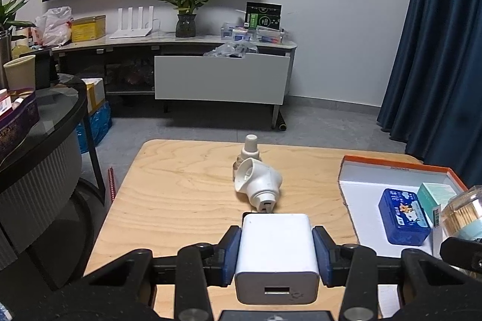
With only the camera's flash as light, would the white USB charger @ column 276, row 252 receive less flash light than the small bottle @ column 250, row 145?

No.

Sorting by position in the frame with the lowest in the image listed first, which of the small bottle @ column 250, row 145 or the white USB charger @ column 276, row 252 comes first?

The white USB charger.

